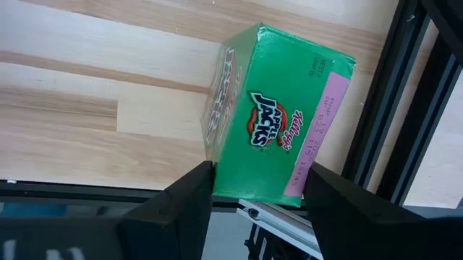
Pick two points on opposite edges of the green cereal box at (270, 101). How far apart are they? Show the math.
Physical span: about 6.4 cm
Edges: (235, 197), (295, 36)
Span in pixels = sqrt((295 - 235)^2 + (197 - 36)^2) = 172 px
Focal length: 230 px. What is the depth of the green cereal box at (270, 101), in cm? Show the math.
Distance = focal length * physical span / span in pixels = 230 * 6.4 / 172 = 8.6 cm
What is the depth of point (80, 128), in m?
0.19
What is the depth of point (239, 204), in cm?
23.3
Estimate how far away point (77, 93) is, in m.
0.18
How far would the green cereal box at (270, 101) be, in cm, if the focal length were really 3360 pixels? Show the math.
Distance = focal length * physical span / span in pixels = 3360 * 6.4 / 172 = 125.0 cm
